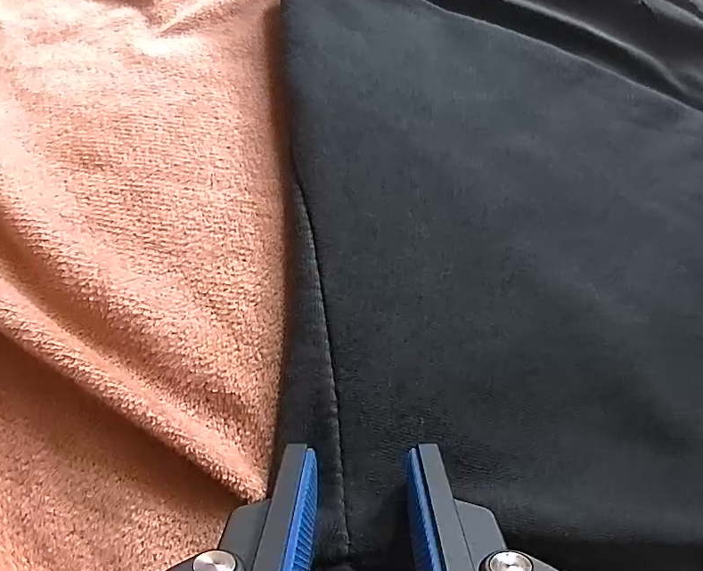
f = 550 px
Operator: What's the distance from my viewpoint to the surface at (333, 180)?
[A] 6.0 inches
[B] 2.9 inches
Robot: [A]
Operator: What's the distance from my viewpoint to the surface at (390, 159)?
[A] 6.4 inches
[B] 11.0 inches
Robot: [A]
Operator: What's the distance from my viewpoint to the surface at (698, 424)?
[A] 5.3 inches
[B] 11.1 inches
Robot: [A]
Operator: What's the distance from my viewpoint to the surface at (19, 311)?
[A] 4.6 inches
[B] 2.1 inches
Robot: [A]
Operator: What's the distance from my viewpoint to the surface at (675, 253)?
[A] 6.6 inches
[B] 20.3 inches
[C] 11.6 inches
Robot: [A]
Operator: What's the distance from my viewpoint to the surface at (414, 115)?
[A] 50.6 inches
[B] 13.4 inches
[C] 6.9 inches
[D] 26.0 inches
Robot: [C]
